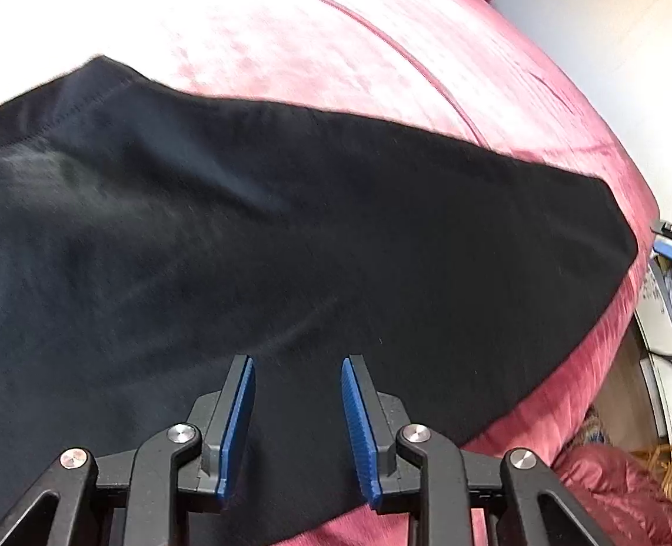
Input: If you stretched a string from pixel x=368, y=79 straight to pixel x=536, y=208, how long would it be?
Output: 20.2 cm.
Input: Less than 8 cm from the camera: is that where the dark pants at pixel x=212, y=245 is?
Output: No.
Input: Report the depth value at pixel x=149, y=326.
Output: 14.4 cm.
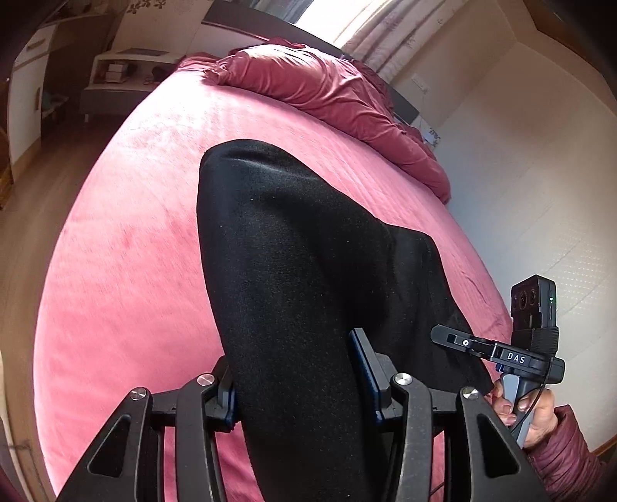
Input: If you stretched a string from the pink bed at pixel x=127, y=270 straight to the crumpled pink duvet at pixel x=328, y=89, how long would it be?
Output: 99.6 cm.
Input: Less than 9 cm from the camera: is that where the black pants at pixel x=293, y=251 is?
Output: No.
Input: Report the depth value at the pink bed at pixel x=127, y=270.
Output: 20.0 cm.
